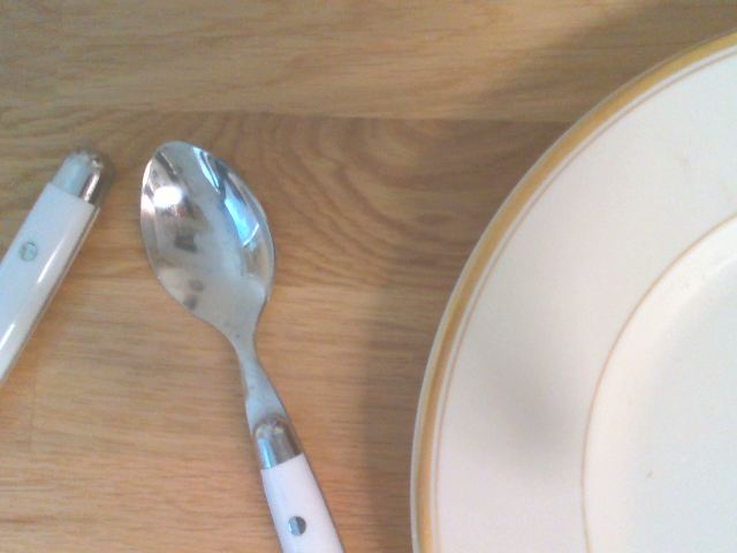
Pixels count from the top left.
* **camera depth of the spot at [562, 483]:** 0.182 meters
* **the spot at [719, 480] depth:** 0.192 meters
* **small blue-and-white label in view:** No
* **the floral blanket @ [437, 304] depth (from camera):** Not in view
